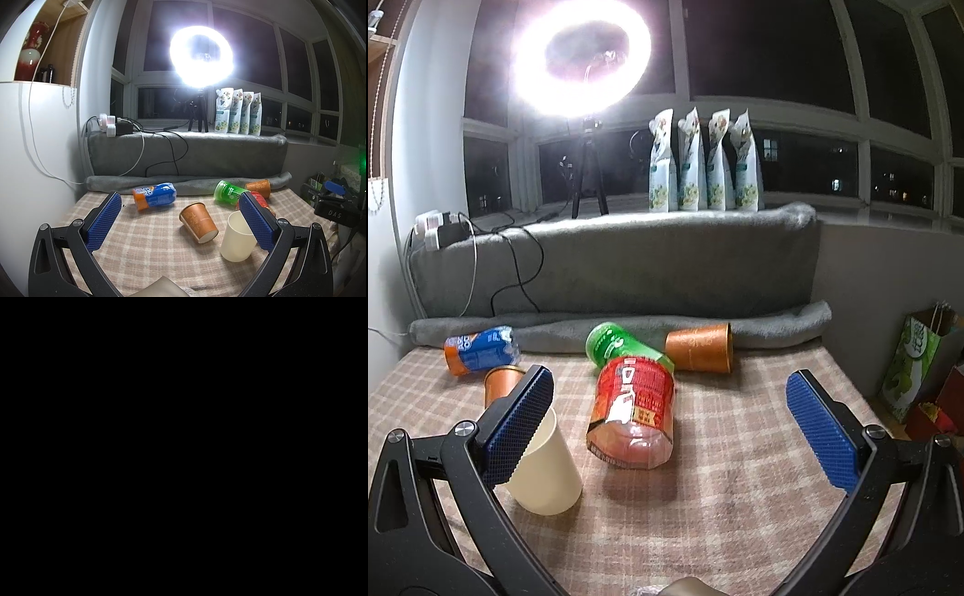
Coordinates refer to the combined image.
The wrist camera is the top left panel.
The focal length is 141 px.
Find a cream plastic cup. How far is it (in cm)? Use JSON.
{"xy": [237, 237], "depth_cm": 19.2}
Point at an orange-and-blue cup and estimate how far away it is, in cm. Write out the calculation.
Position in the image: (155, 195)
Opposite edges: (152, 185), (157, 206)
Size in the image = sqrt((157 - 152)^2 + (206 - 185)^2) = 22 px
Physical size: about 6.2 cm
Depth = focal length * physical size / size in the image = 141 * 6.2 / 22 = 39.7 cm
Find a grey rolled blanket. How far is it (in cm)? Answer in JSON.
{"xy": [187, 183], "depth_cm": 47.0}
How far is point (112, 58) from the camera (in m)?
0.625
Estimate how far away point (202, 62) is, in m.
0.508
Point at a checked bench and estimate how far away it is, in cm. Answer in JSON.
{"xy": [146, 248], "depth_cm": 24.9}
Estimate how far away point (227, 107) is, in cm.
62.0
